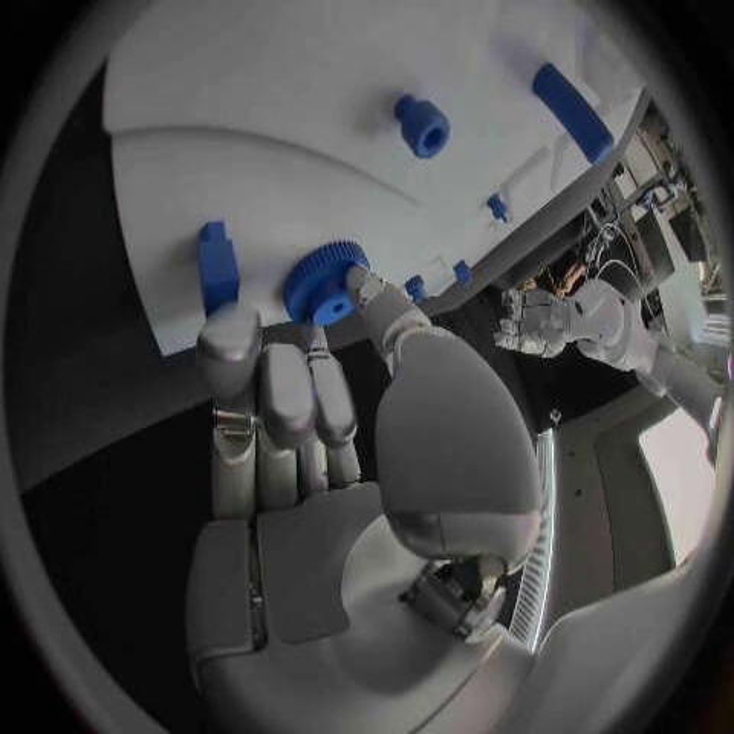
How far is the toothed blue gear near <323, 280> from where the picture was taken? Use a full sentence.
From the lens, the toothed blue gear near <323, 280> is about 0.126 metres away.
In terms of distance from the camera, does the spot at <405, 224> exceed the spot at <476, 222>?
No.
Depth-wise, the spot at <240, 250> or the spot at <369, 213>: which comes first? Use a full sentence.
In the depth comparison of the spot at <240, 250> and the spot at <369, 213>, the closer one is the spot at <240, 250>.
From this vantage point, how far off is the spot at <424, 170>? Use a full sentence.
The estimated depth of the spot at <424, 170> from the camera is 0.090 metres.
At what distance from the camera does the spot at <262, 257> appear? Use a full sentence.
The camera is separated from the spot at <262, 257> by 0.094 metres.
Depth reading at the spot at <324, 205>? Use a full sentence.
The spot at <324, 205> sits 0.087 metres from the camera.
